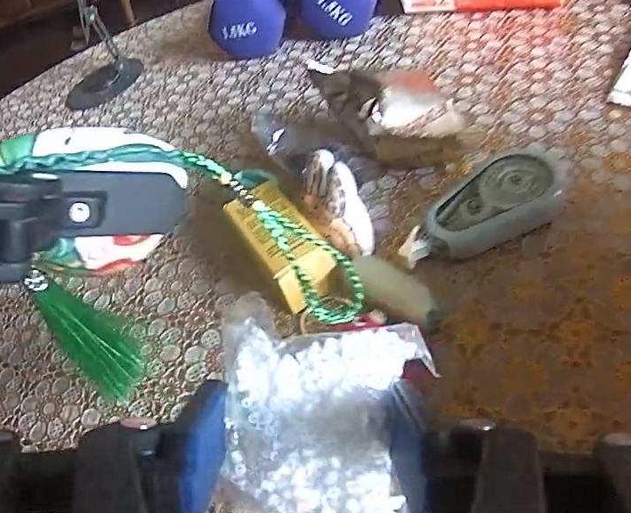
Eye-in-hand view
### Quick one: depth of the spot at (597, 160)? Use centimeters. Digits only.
34.8

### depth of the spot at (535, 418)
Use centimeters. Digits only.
25.9

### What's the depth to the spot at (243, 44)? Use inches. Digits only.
20.7

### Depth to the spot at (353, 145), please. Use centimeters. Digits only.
35.5

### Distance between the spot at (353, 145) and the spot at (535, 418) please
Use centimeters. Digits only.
17.4

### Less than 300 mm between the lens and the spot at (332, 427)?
yes

